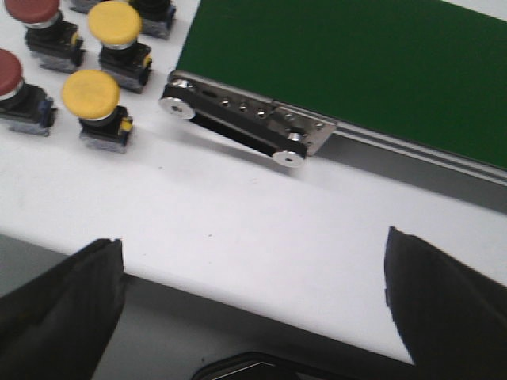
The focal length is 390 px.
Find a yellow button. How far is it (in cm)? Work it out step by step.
Pixel: (90, 91)
Endpoints: (90, 70), (90, 119)
Apparent size = 119 - 70 = 49 px
Real size ≈ 3.6 cm
Distance from the camera = focal length * real size / apparent size = 390 * 3.6 / 49 = 28.7 cm
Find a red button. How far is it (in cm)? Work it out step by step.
Pixel: (11, 70)
Endpoints: (11, 53), (11, 91)
Apparent size = 91 - 53 = 38 px
Real size ≈ 2.8 cm
Distance from the camera = focal length * real size / apparent size = 390 * 2.8 / 38 = 28.7 cm
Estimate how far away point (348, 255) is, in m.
0.33
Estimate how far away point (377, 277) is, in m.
0.33
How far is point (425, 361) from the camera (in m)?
0.09
